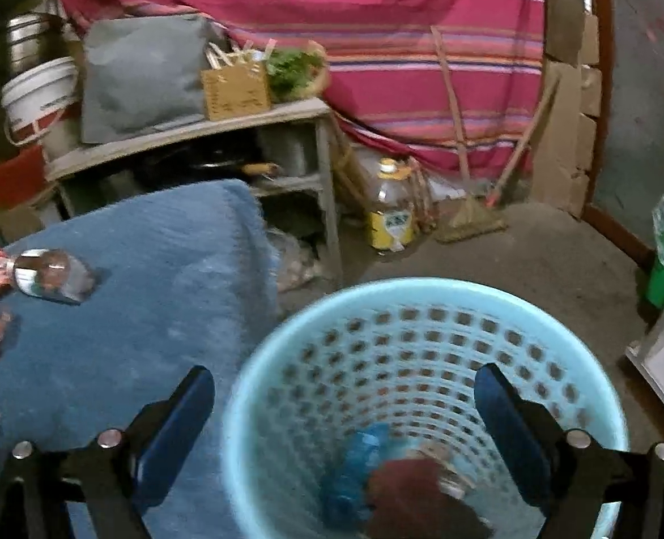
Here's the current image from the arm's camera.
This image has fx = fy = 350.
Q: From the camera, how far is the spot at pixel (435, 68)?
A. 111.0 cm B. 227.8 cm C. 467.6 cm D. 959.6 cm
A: A
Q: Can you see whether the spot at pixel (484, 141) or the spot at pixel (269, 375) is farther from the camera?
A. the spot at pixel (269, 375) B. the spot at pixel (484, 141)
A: B
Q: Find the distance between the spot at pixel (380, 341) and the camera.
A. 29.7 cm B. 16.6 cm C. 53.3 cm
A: A
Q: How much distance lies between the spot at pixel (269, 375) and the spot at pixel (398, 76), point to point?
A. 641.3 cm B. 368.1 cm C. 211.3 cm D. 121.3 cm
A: D
